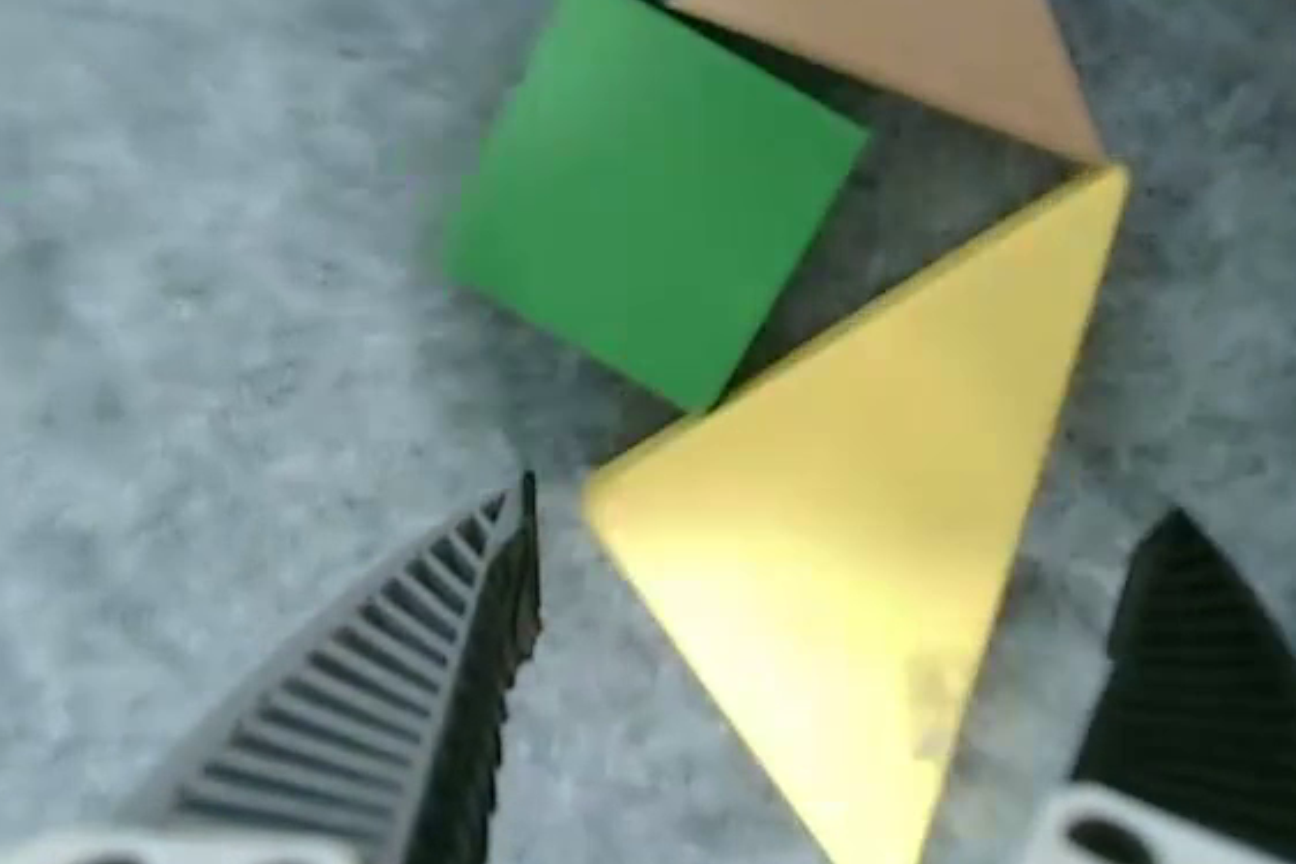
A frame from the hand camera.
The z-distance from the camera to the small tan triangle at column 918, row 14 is 10.4 centimetres.
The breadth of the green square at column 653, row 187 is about 3.5 centimetres.
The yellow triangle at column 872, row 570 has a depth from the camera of 11.7 centimetres.
